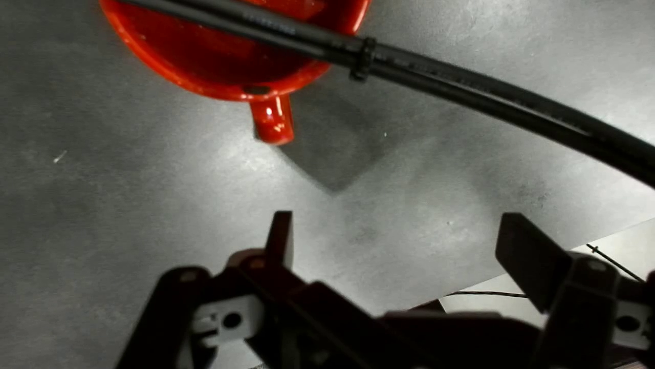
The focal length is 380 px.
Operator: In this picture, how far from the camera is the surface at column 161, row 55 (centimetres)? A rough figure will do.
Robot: 13 cm
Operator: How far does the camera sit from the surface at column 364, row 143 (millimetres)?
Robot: 224 mm
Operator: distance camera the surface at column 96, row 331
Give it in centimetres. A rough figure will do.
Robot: 25 cm
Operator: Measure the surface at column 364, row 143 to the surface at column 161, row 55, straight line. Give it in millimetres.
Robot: 126 mm
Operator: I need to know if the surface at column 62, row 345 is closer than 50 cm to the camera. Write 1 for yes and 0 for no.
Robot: 1
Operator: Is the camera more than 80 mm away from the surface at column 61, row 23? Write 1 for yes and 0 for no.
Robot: 1
